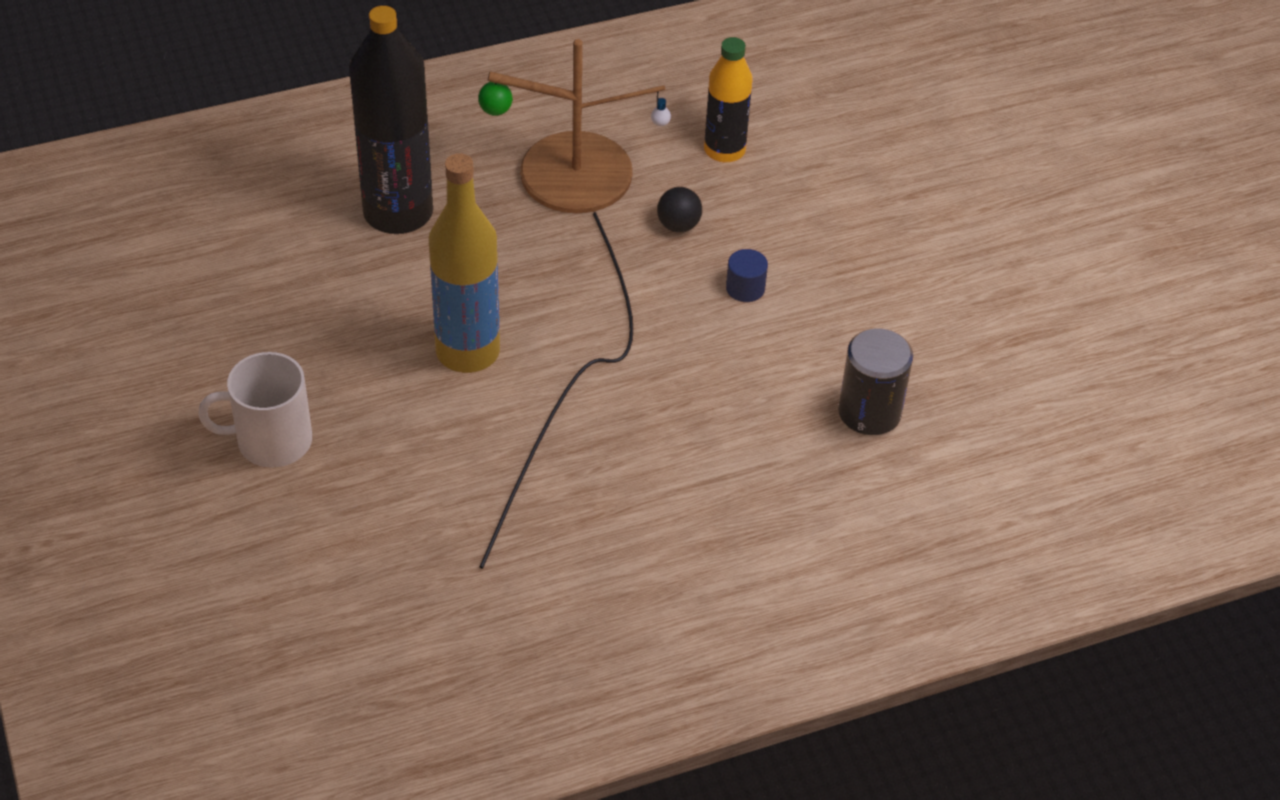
Q1. the mug how wide
a: 1.0ft b: 0.6ft c: 0.4ft
A1. c

Q2. camera to the cylinder at (746, 275) distance pls
a: 8.3ft b: 4.7ft
A2. a

Q3. Estimate, in the real 3D scene, the distance from the mug at (259, 425) to the bottle at (464, 276).
a: 0.6ft b: 0.9ft c: 0.4ft d: 1.4ft
A3. b

